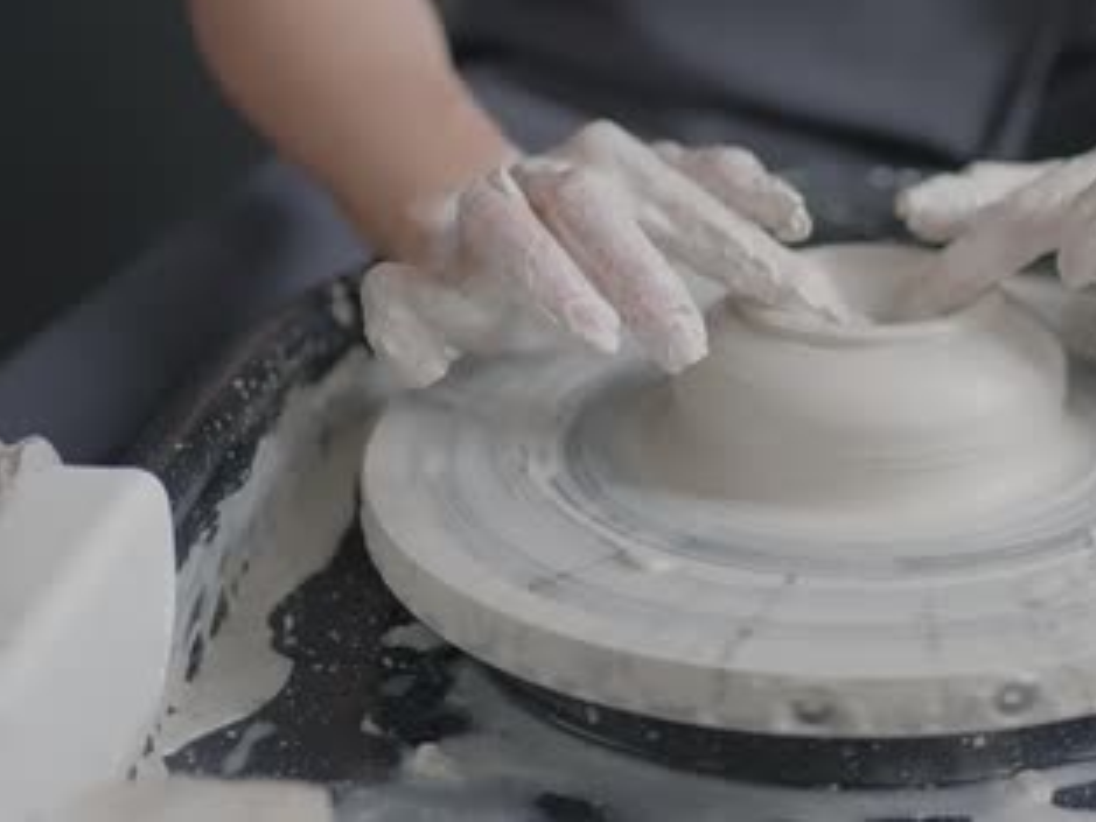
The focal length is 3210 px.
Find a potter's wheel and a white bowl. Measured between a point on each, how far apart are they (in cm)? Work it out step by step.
Potter's wheel: at (877, 515), depth ≈ 96.5 cm
White bowl: at (870, 407), depth ≈ 96.8 cm
Difference in the image plane ≈ 3.3 cm
Depth difference = 96.8 - 96.5 = 0.3 cm
Total distance = √(difference in the image plane² + depth difference²) = √(3.3² + 0.3²) = 3.3 cm
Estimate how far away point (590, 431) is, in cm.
102.3
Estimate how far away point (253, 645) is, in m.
0.96
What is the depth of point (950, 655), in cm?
88.3
